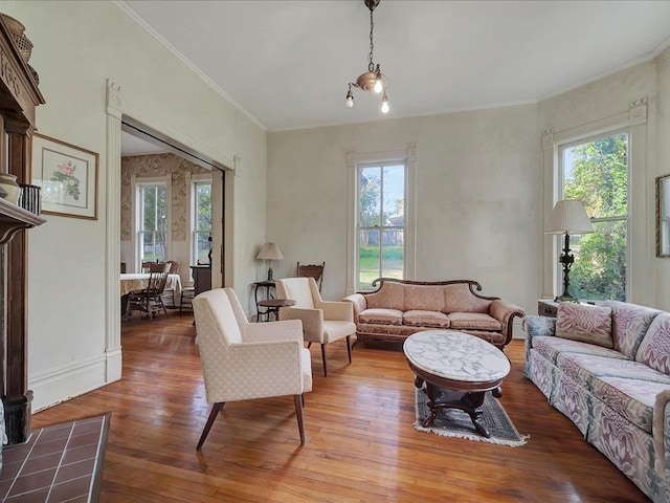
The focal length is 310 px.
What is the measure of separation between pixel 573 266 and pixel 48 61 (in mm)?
5605

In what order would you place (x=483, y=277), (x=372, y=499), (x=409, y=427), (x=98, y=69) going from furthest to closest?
(x=483, y=277) → (x=98, y=69) → (x=409, y=427) → (x=372, y=499)

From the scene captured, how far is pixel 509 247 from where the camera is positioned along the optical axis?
4.32 meters

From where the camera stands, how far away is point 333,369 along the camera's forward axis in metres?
3.09

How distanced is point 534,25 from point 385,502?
392 cm

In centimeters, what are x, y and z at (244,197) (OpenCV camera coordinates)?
(-139, -83, 469)

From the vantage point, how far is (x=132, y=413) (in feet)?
7.16

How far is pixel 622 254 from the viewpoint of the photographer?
3.48 metres

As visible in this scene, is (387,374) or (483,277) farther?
(483,277)

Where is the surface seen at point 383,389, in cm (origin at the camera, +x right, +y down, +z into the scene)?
(42, 118, 261)

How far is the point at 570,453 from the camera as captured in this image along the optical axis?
178cm

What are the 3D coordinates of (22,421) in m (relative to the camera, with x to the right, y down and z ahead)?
(-1.79, 0.98, 1.75)

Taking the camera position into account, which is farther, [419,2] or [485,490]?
[419,2]

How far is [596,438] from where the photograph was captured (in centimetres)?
179

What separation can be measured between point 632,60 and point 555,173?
1.31 m

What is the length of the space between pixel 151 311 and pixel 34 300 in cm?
346

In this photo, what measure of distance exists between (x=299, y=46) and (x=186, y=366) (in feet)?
11.4

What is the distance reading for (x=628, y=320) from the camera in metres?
2.28

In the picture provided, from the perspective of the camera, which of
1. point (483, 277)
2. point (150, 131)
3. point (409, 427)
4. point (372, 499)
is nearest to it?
point (372, 499)

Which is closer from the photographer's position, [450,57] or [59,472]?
[59,472]

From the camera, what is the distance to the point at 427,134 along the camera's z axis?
4621 millimetres

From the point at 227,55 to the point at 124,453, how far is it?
143 inches

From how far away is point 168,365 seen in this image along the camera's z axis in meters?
3.13
